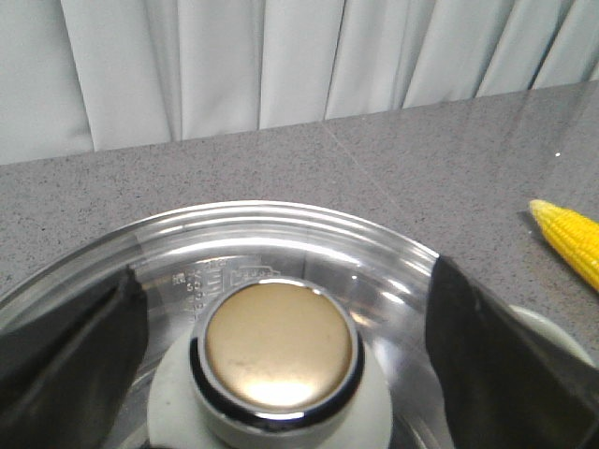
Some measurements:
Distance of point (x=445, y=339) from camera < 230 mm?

Yep.

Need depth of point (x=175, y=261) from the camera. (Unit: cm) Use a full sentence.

Measured from the camera, point (x=175, y=261) is 22 cm away.

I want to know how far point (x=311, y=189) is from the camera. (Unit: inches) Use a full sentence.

The camera is separated from point (x=311, y=189) by 19 in.

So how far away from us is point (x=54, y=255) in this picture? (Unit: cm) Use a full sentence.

Relative to the camera, point (x=54, y=255) sits at a depth of 38 cm.

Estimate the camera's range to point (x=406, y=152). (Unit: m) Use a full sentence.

From the viewpoint of this photo, point (x=406, y=152) is 0.56 m away.

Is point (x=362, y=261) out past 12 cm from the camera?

Yep.

